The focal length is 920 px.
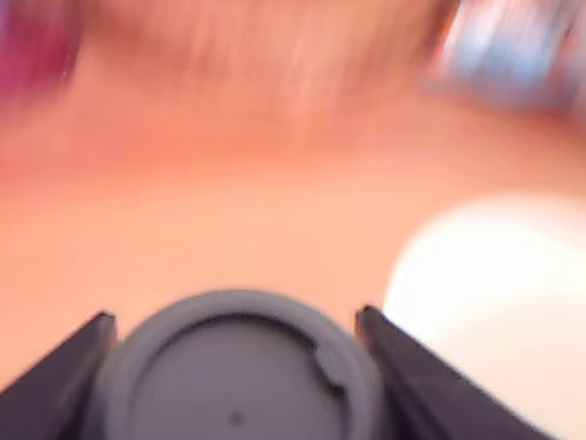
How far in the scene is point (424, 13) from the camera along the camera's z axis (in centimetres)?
43.8

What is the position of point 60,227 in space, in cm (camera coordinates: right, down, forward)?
(-8.3, 0.3, 32.4)

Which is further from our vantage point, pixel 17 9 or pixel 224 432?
pixel 17 9

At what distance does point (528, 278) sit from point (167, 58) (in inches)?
8.85

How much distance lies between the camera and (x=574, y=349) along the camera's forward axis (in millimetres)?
236

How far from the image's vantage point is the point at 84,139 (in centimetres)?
36.3

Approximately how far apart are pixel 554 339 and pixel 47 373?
157 mm

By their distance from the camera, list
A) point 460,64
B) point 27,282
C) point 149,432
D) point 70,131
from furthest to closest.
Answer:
point 460,64 > point 70,131 > point 27,282 > point 149,432

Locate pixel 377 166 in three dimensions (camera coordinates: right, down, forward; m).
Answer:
(0.034, -0.022, 0.374)

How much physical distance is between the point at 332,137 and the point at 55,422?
0.964ft

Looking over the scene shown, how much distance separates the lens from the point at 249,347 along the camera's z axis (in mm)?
102

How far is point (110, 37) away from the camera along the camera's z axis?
42.0cm

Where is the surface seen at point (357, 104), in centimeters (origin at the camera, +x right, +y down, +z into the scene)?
(2.8, -5.0, 40.4)

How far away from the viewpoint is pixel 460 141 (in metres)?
0.394

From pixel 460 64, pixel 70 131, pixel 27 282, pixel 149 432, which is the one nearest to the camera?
pixel 149 432

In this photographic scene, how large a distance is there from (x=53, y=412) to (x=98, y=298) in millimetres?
207

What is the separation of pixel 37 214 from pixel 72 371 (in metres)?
0.228

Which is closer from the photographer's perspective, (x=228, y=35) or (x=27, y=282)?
(x=27, y=282)

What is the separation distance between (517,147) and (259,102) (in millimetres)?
109

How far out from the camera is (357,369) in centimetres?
10.1

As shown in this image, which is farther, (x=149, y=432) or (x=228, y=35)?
(x=228, y=35)

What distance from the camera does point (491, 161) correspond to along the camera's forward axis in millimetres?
386

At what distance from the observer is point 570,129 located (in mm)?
412
